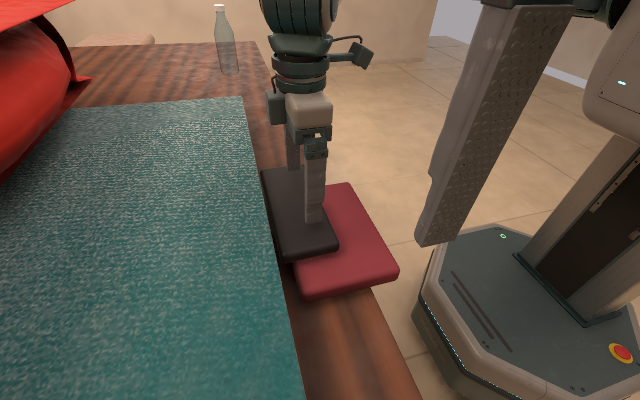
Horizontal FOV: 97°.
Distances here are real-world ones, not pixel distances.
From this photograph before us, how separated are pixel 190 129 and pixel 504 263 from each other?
0.992m

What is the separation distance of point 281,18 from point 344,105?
226.0cm

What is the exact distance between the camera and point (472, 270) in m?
0.893

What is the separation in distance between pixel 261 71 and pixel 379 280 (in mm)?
1009

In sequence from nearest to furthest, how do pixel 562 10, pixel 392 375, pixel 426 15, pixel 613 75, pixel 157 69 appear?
pixel 562 10 < pixel 392 375 < pixel 613 75 < pixel 157 69 < pixel 426 15

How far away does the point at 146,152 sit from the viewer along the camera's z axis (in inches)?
21.05

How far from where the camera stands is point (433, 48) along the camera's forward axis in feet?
13.163

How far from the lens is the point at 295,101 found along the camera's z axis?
0.322 meters

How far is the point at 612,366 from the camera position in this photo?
69.3 centimetres

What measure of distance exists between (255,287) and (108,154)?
0.416m

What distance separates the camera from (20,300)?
30.9 centimetres

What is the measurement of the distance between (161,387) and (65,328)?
128mm

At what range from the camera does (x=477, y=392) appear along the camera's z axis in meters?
0.786

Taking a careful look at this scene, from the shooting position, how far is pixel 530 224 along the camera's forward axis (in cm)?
142.4

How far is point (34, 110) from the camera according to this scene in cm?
40.8

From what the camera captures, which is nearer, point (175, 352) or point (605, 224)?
point (175, 352)

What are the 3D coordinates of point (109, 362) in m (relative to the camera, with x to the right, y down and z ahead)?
(-0.198, 0.153, 0.267)

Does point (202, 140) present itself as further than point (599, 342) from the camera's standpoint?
No

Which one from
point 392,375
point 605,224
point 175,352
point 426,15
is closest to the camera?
point 175,352

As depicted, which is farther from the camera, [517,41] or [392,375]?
[392,375]

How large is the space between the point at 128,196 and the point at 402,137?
74.70 inches

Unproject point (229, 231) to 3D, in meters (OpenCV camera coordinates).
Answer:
(-0.126, 0.044, 0.394)

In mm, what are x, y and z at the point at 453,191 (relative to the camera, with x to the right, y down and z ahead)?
(67, -4, 142)
